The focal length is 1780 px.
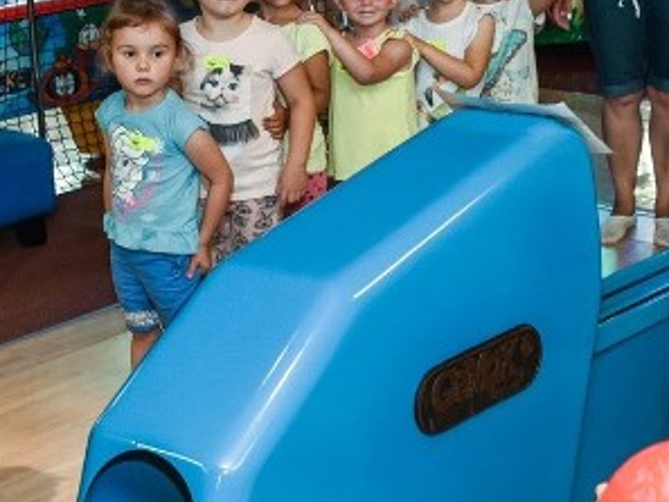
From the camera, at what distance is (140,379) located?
2.71 meters

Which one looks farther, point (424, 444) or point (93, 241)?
point (93, 241)

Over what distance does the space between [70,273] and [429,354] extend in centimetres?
269

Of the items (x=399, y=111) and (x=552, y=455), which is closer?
(x=552, y=455)

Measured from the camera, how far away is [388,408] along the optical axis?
2.72m

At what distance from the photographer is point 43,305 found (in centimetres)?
502

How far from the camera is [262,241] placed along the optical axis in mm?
2842

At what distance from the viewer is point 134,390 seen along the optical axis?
270 centimetres

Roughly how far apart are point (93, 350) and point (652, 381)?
1.66m

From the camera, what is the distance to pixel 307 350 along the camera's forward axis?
2.60m

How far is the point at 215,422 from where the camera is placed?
2570mm

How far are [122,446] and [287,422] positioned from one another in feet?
0.83

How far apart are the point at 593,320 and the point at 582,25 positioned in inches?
206

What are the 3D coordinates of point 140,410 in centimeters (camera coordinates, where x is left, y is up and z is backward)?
(28, -24, -266)

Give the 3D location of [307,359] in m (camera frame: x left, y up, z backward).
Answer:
(0.04, -0.16, -2.60)

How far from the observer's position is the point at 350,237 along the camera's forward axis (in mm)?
2769

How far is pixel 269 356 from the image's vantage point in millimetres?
2614

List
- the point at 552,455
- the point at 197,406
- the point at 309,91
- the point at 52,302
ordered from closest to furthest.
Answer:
the point at 197,406
the point at 552,455
the point at 309,91
the point at 52,302

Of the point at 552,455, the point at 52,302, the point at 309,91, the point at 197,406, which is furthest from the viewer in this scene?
the point at 52,302

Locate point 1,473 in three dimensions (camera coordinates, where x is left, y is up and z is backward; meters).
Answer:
(0.71, -0.47, -3.87)

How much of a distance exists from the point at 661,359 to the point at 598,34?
1.63m

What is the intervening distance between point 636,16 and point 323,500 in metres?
2.56
